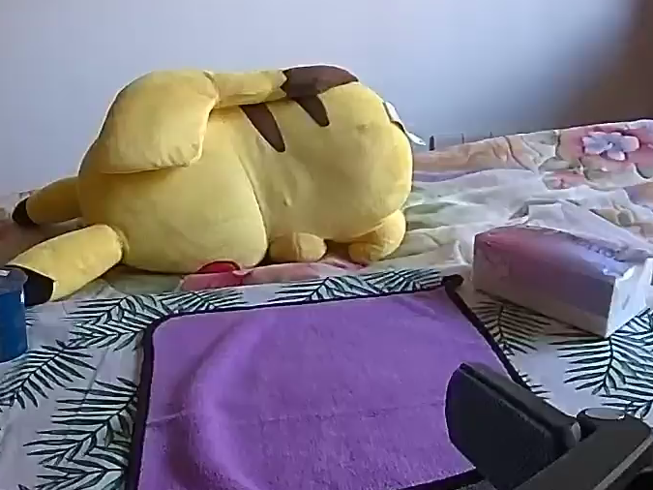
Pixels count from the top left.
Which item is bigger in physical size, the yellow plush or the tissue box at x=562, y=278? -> The yellow plush.
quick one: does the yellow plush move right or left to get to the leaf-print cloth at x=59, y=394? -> Left.
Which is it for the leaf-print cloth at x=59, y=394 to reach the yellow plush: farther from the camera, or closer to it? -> Farther.
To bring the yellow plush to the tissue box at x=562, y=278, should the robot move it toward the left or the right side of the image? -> Right.
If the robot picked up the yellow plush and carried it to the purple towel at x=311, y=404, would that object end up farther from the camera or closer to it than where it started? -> Closer.
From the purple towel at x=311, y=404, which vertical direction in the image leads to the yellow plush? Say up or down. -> Up.
